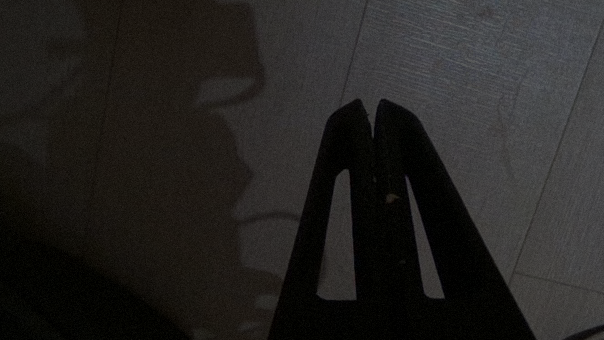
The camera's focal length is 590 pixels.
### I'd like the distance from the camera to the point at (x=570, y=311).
59.6 centimeters

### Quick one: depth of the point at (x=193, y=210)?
57.8 centimeters

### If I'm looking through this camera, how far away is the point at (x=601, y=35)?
51.0 centimeters

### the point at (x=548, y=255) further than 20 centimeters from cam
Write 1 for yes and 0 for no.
1

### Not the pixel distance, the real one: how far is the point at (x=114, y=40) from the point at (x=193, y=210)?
17.6 centimeters

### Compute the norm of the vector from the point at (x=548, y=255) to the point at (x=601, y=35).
22.0 centimeters

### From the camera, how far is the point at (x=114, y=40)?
52.5 centimeters

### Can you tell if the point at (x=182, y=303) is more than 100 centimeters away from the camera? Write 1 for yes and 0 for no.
0

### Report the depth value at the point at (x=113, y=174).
56.7 centimeters

